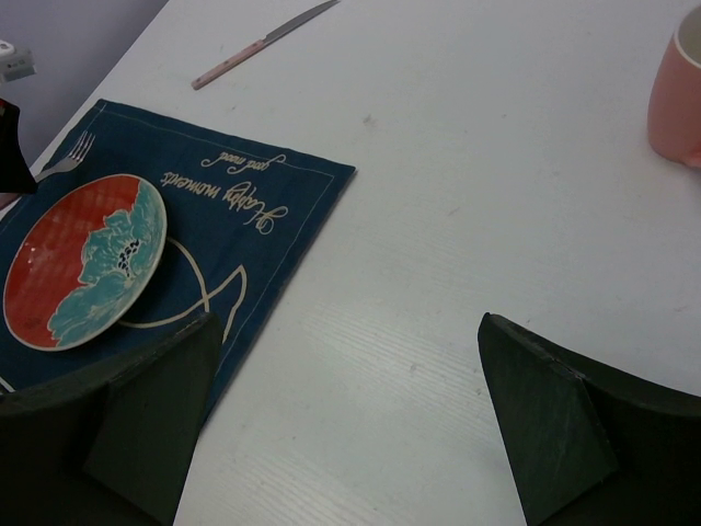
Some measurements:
Measured against the claw, the pink cup lies right.
The pink cup lies ahead of the gripper tips, along the gripper axis, by 210 millimeters.
Taken left-right from the claw, the placemat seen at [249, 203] is located 108 millimeters to the left.
Along the tool axis, the placemat sits beyond the tool tip by 272 millimeters.
